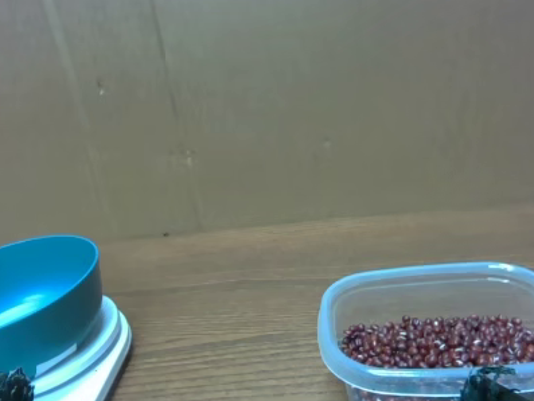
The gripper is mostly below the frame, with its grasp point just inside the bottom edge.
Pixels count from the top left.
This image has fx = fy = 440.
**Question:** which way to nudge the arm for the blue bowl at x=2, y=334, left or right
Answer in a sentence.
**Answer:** Pretty sure it's left.

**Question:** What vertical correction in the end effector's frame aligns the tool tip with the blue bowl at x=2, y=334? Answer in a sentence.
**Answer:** The gripper's vertical error to the blue bowl at x=2, y=334, expressed in its own frame, is 117 mm down.

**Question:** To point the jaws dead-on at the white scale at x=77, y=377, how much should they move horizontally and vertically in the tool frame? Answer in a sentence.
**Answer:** It's 141 mm left and 182 mm down in the gripper's frame.

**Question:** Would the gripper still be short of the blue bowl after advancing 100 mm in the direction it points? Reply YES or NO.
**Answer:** YES

